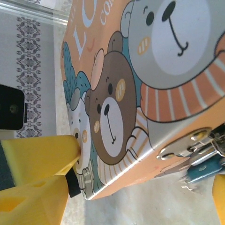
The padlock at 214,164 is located 0.038 m from the end effector's fingertips.
